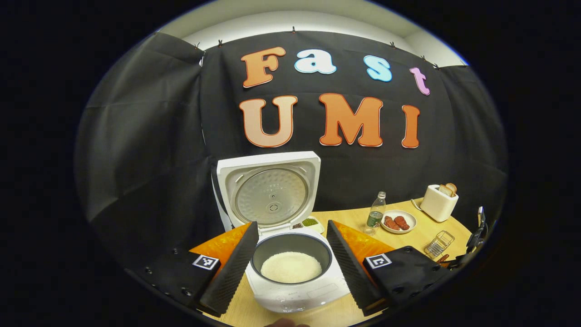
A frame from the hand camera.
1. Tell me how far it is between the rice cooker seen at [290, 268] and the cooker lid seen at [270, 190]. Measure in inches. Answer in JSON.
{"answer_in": 10.6}
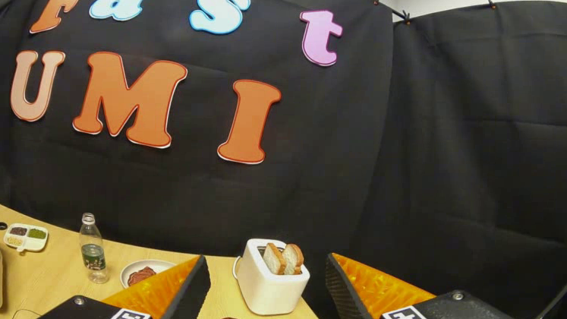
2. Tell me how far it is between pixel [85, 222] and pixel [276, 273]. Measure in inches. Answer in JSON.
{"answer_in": 18.2}
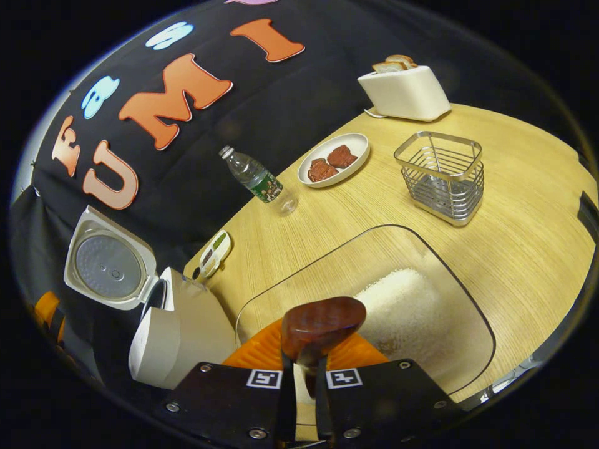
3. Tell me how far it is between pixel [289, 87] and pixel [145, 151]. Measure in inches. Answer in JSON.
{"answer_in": 23.8}
